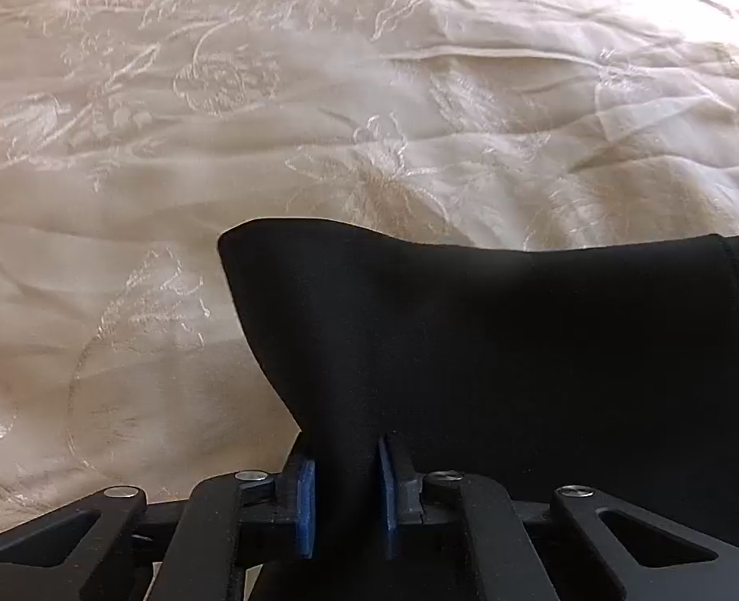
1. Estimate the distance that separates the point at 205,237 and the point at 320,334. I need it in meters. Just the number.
0.097
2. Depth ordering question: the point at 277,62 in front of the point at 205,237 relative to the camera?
No
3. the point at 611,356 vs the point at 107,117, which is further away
point at 107,117
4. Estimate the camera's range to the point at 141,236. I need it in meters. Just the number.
0.226
